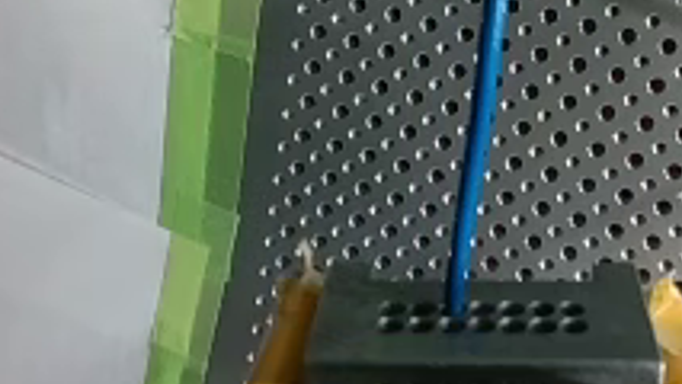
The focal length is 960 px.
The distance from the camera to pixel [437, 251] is 53.2 centimetres.
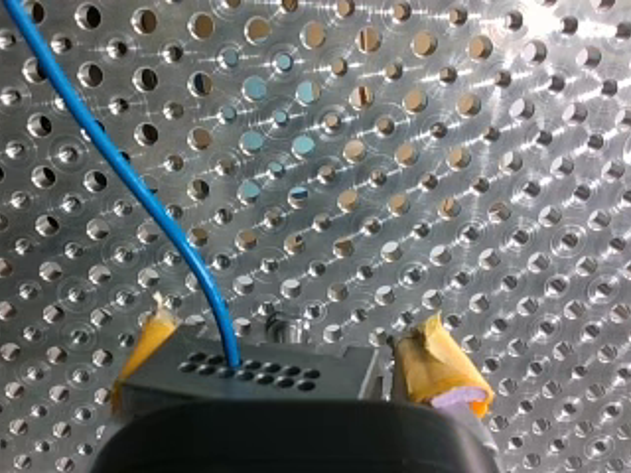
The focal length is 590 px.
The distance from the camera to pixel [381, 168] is 23.5 centimetres.
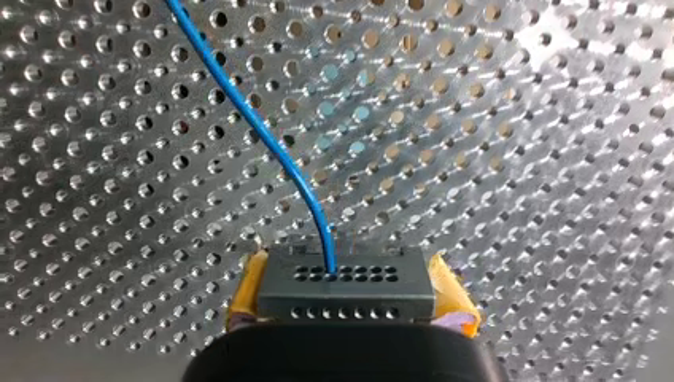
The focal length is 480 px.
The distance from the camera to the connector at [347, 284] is 11.5 centimetres.
